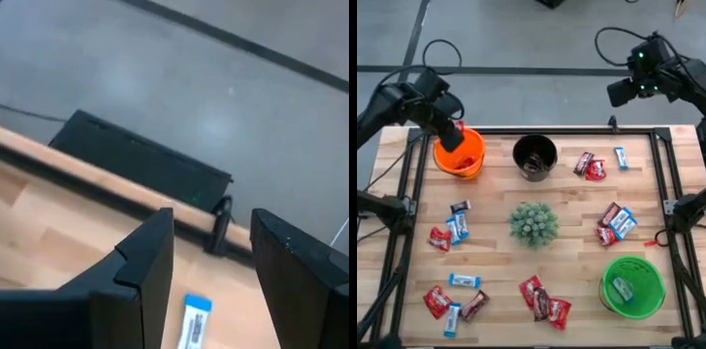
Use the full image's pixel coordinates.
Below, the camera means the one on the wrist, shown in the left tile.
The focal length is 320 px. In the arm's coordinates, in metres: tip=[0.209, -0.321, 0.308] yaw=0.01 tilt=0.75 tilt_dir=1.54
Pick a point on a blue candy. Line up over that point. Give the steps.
Blue candy: pixel (194, 323)
Where the gripper would land: (188, 280)
Gap right in the picture ≈ 0.008 m
Gap up in the picture ≈ -0.048 m
Picture right, in the arm's axes = (cos(yaw), sin(yaw)) = (cos(0.01), sin(0.01)) = (1.000, 0.010)
Picture up, in the arm's axes = (-sin(yaw), cos(yaw)) = (-0.010, 1.000)
Move = gap right * picture right + gap up * picture up = 0.008 * (1.000, 0.010) + (-0.048) * (-0.010, 1.000) = (0.008, -0.048) m
Target = tip + move = (0.209, -0.321) + (0.008, -0.048) = (0.217, -0.369) m
Length of the move = sqrt(0.008^2 + (-0.048)^2) = 0.049 m
Lined up before moving (within 0.02 m)? 0.049 >= 0.02, so no
